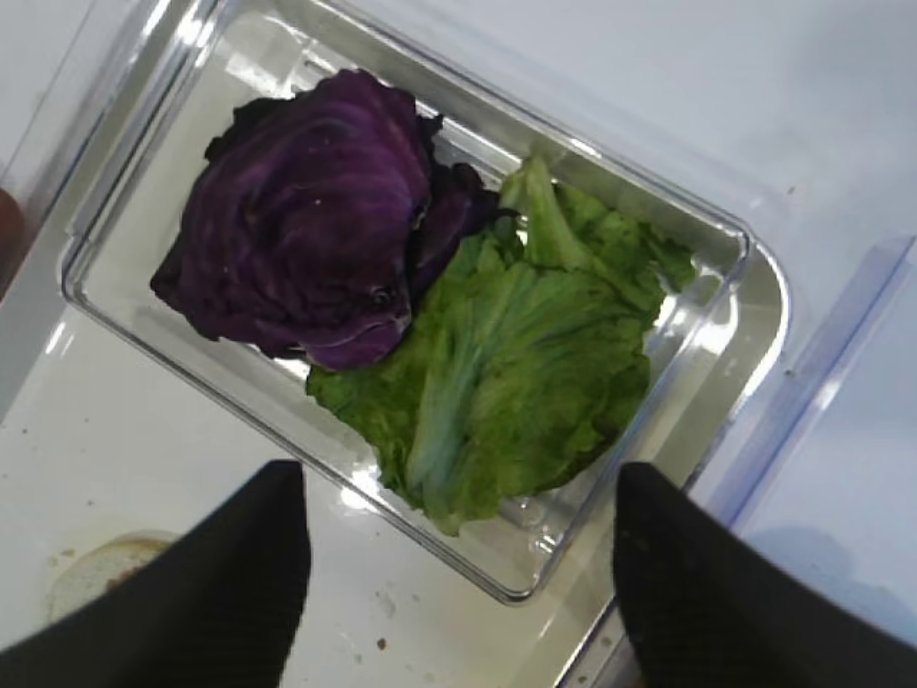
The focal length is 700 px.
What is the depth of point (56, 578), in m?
0.296
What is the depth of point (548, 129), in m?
0.238
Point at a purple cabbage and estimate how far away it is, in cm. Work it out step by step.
Pixel: (323, 221)
Edges: (233, 338), (413, 97)
Apparent size = √((413 − 233)² + (338 − 97)²) = 301 px
Physical size ≈ 10.7 cm
Distance from the camera = focal length × physical size ÷ apparent size = 700 × 10.7 ÷ 301 = 24.9 cm
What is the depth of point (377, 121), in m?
0.237
